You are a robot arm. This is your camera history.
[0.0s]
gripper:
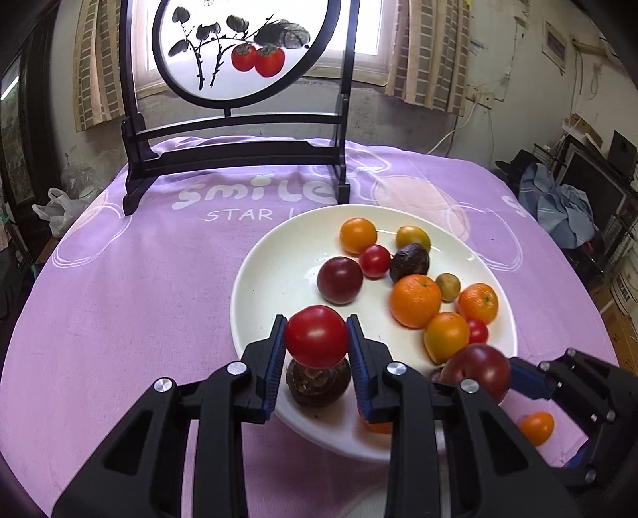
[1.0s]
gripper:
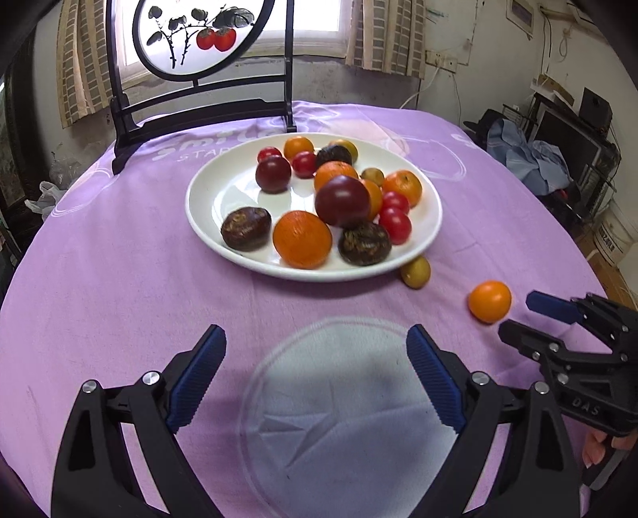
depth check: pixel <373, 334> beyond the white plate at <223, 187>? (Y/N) N
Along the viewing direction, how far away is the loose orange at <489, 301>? It's roughly 15.4 cm from the lens.
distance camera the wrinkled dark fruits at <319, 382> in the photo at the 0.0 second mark Its depth is about 13.9 cm.
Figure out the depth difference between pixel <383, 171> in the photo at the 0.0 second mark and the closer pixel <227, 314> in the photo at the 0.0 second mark The gap is 19.8 cm.
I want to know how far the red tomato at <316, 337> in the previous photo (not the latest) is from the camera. It's 10.1 cm away.
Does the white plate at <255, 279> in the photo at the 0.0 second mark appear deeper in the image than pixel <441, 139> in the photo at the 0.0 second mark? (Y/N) N
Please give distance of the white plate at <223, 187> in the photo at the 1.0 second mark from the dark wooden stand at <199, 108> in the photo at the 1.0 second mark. About 25.7 cm, straight-line.
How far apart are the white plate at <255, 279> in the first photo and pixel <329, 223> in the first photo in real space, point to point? About 10.5 cm.
